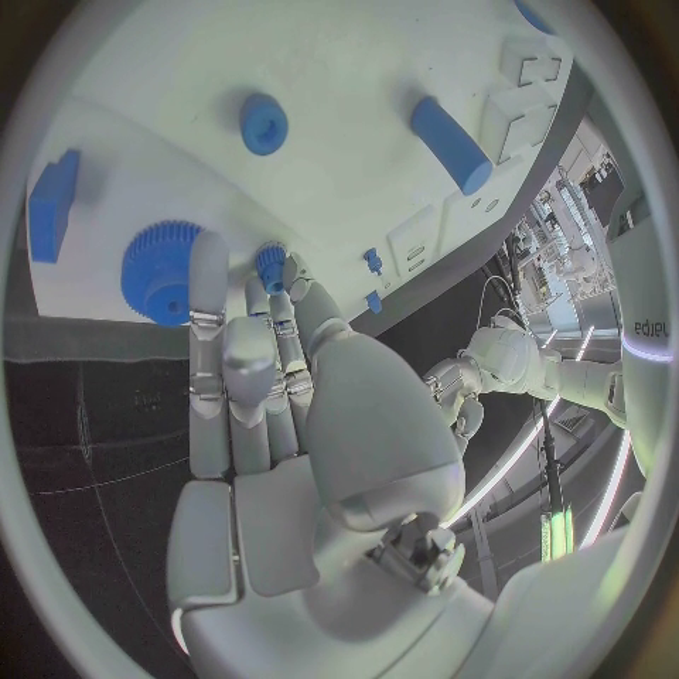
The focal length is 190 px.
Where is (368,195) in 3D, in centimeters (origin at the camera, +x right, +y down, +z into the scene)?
(2.4, -7.5, 11.1)

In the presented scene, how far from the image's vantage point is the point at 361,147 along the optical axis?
3.08 inches

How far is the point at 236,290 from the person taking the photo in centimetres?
13.3

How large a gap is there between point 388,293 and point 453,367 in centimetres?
14.4

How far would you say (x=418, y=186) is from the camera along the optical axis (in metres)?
0.115

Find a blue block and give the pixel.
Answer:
(55, 205)

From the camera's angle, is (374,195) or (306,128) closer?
(306,128)

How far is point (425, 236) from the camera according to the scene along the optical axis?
0.189 m

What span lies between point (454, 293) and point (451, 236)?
50.9 centimetres

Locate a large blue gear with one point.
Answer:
[159, 273]

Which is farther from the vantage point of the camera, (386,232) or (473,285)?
(473,285)

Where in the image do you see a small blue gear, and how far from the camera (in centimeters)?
(270,263), 10.9 centimeters

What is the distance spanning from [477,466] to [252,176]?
1.420 meters

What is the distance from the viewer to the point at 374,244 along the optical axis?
0.543 ft

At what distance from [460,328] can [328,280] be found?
0.651m

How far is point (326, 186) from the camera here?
93 mm

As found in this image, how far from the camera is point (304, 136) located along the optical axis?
0.211 ft

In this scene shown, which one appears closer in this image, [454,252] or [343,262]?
[343,262]

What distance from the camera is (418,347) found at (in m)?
0.680

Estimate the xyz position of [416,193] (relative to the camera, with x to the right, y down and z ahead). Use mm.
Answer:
(64, -89, 122)
